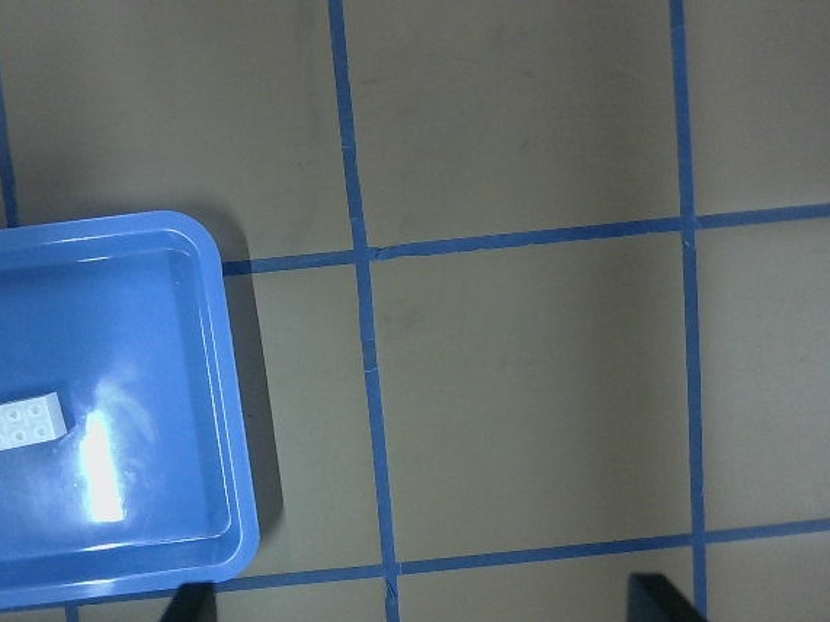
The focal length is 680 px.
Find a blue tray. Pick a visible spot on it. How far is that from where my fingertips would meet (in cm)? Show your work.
Where the fingertips would meet: at (417, 592), depth: about 16.0 cm
Blue tray: at (101, 313), depth: about 49.3 cm
Forward = object depth - fingertip depth = 49.3 - 16.0 = 33.3 cm
Right of the fingertips: about -20.6 cm
Down from the fingertips: about -8.4 cm
Distance = sqrt(forward^2 + right^2 + down^2) = sqrt(33.3^2 + (-20.6)^2 + (-8.4)^2) = 40.0 cm
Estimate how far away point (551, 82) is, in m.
0.480
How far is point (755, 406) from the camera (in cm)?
50.8
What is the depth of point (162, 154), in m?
0.482
